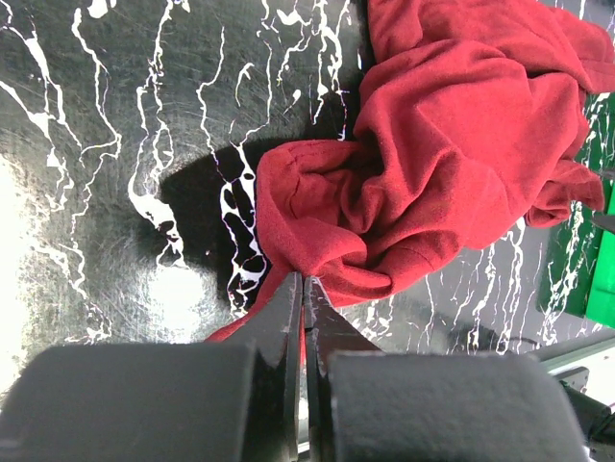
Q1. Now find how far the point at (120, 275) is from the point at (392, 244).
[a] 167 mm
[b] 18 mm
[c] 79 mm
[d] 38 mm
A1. [a]

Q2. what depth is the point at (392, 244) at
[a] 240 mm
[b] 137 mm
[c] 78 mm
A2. [a]

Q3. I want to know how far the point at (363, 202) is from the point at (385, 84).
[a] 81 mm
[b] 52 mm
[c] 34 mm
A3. [a]

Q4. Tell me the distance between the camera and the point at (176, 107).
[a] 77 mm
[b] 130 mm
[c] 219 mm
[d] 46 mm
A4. [c]

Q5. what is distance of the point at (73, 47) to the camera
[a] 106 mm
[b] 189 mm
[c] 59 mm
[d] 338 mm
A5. [b]

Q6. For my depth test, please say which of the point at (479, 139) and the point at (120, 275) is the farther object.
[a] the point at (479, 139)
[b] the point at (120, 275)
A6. [a]

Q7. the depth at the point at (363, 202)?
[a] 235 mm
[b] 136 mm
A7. [a]

